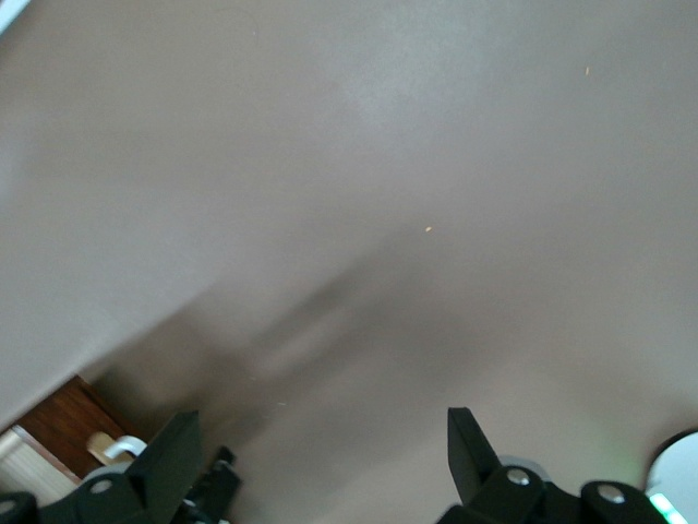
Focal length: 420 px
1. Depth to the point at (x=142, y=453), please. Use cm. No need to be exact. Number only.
12
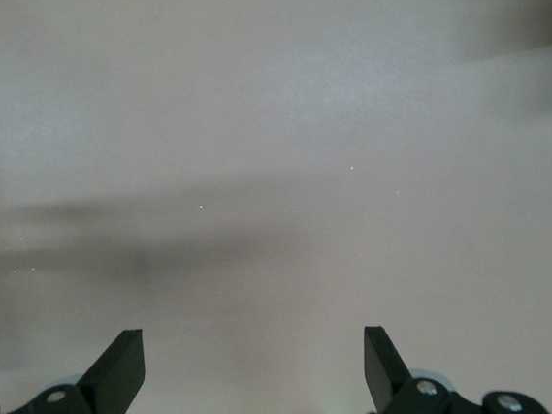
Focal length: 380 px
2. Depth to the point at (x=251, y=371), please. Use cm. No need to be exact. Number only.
66
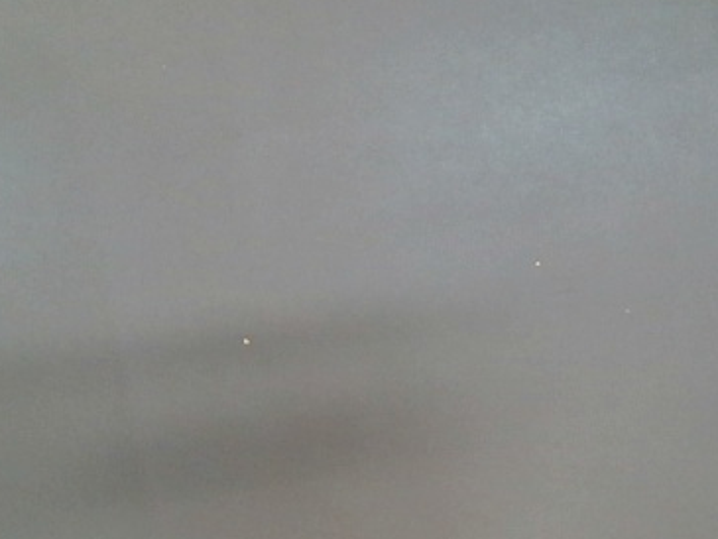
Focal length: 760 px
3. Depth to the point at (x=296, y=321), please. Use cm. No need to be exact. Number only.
63
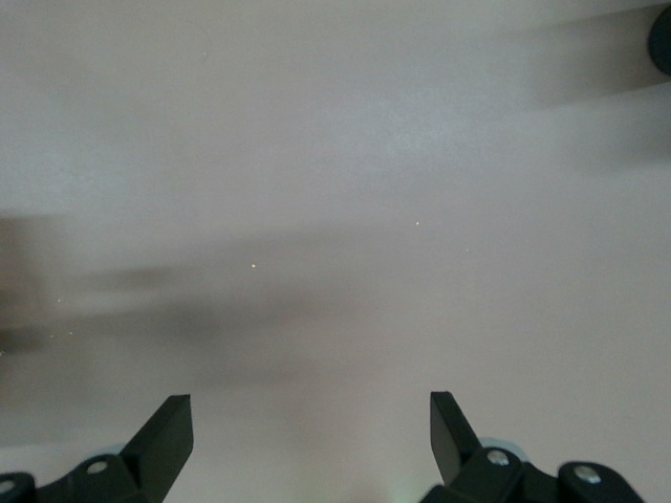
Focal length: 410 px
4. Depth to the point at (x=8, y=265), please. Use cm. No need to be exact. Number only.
61
